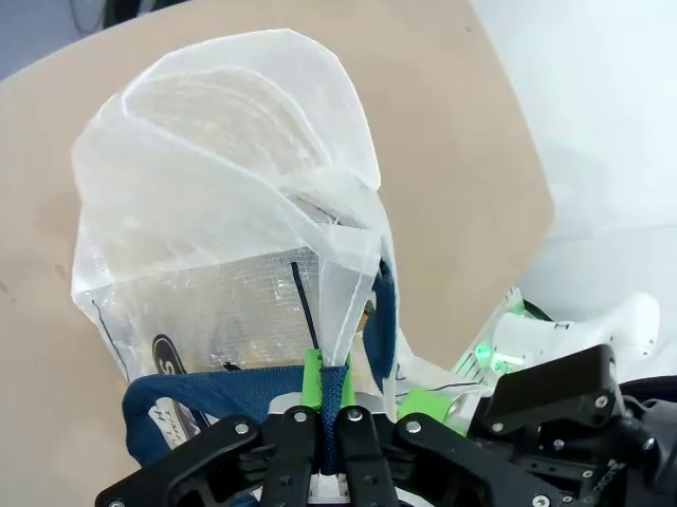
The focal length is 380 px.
For this image, determine the depth of the surface at (x=441, y=343). Tell me briefly. Around 53.7cm.
For this image, determine the depth of the surface at (x=547, y=292). Tell me briefly. Around 115.1cm.
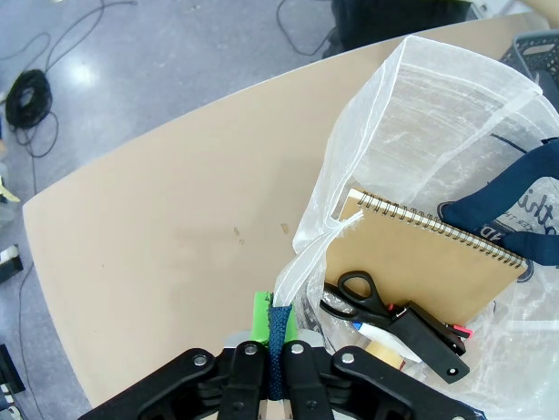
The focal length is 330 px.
For this image, determine the depth of the surface at (x=131, y=35). Tell me briefly. Around 140.4cm.
For this image, determine the depth of the navy strap seen at (x=279, y=342). Tell me briefly. Around 11.2cm.
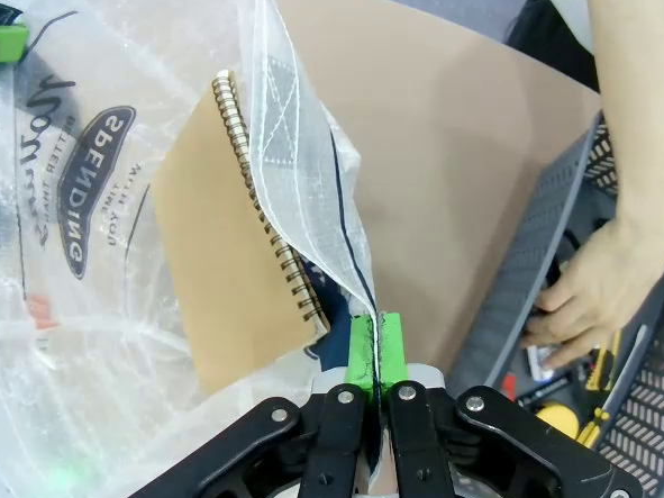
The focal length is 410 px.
For this image, determine the depth of the surface at (x=262, y=463). Tell me briefly. Around 9.1cm.
For this image, determine the depth of the surface at (x=351, y=415). Tell me briefly. Around 9.6cm.
